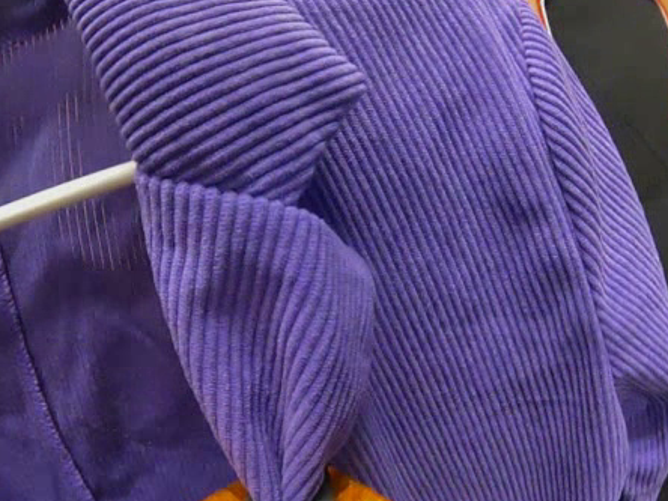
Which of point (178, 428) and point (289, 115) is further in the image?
point (178, 428)

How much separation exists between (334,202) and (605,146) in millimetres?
99

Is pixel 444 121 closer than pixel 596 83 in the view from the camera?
Yes

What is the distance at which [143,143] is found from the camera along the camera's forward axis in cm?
8.9

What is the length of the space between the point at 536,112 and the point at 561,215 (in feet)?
0.117

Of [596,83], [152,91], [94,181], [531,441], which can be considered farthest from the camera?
[596,83]

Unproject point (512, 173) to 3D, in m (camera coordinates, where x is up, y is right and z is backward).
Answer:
(0.025, 0.051, -0.130)

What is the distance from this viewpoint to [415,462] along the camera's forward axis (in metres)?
0.139

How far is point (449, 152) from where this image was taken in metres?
0.129

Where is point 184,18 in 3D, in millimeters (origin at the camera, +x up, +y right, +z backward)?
(56, -30, -87)

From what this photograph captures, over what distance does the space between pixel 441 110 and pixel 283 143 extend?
5.5cm

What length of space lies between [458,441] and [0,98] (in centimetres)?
19.5

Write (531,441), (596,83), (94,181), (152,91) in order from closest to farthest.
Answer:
(152,91), (94,181), (531,441), (596,83)

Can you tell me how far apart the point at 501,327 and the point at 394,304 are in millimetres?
36

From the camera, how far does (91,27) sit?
0.271 ft

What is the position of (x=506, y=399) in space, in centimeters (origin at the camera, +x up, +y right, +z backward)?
(-5.3, 5.6, -14.0)

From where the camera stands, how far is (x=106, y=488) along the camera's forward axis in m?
0.150

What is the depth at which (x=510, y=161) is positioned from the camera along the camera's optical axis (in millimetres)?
129

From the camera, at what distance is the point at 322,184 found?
4.86 inches

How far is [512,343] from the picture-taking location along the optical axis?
138 millimetres

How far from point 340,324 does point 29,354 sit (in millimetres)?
116

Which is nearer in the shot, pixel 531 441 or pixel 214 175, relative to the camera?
pixel 214 175

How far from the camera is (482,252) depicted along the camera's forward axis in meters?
0.134
